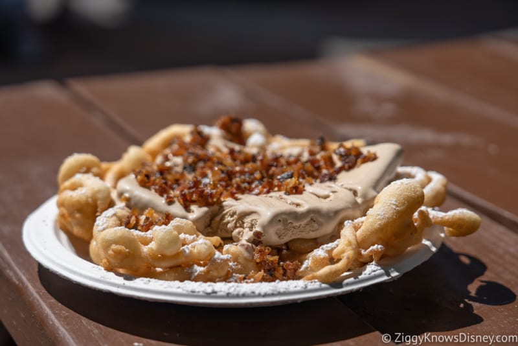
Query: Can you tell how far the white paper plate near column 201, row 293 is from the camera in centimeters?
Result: The white paper plate near column 201, row 293 sits 52.6 centimetres from the camera.
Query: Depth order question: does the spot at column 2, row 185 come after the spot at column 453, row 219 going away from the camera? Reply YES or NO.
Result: YES
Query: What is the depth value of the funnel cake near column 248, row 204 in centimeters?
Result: Measured from the camera, the funnel cake near column 248, row 204 is 56.9 centimetres away.
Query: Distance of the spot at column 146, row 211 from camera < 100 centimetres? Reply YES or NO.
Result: YES
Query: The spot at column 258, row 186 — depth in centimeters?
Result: The range from the camera to the spot at column 258, row 186 is 59.7 centimetres.
